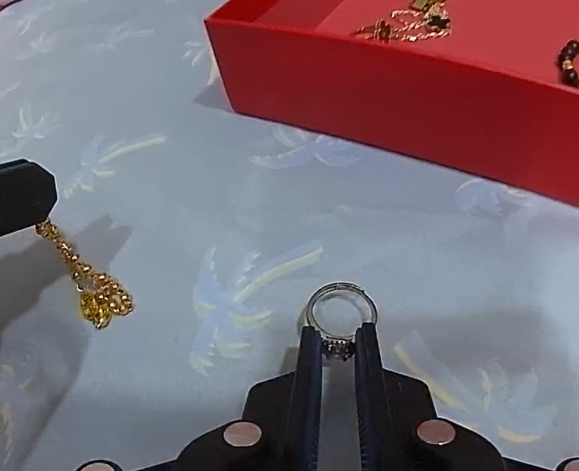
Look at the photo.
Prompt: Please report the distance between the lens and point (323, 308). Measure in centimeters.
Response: Maybe 14.4 centimeters.

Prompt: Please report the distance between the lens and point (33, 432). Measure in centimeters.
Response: 13.4 centimeters.

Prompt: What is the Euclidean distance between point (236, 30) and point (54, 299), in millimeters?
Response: Just about 125 millimeters.

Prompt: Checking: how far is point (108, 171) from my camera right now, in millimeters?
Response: About 205 millimeters.

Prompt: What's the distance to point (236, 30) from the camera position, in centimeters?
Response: Estimated at 16.9 centimeters.

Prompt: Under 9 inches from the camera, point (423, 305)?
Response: Yes.

